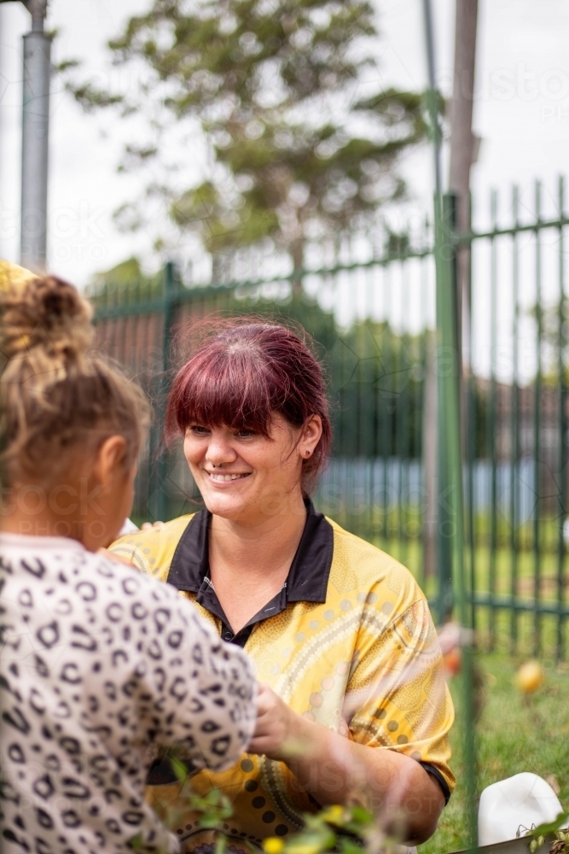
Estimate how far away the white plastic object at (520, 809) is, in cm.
284.8
